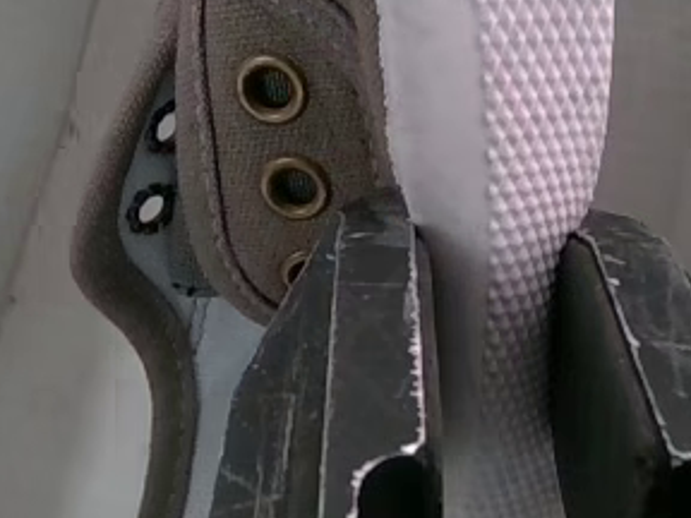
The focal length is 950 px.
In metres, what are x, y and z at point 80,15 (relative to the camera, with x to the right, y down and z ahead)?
(-0.054, -0.050, 0.196)

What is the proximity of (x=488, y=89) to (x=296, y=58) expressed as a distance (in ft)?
0.120

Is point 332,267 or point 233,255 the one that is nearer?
point 332,267

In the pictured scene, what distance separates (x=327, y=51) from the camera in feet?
0.334

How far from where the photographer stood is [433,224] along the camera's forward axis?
0.080 meters

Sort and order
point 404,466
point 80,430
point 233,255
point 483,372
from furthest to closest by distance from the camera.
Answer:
point 80,430, point 233,255, point 483,372, point 404,466

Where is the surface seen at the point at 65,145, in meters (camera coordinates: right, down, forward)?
(-0.057, -0.023, 0.196)

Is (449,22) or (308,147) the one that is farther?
(308,147)

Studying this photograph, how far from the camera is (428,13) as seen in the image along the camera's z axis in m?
0.073

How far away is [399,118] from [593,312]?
0.023 meters

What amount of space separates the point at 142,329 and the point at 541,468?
3.01 inches

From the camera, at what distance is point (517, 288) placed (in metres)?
0.080

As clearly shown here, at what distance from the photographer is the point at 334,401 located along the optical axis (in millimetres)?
62

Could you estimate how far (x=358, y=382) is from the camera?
63 mm

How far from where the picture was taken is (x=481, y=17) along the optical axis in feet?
0.233

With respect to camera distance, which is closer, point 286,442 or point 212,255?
point 286,442

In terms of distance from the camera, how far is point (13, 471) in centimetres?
19.8

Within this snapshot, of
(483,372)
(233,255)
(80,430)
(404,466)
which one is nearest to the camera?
(404,466)

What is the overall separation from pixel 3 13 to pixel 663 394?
0.559 ft

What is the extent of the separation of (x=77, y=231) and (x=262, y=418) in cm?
8.9

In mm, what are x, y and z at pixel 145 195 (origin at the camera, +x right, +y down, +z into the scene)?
(-28, -9, 135)

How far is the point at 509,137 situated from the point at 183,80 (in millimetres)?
52

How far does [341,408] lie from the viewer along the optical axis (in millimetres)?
62
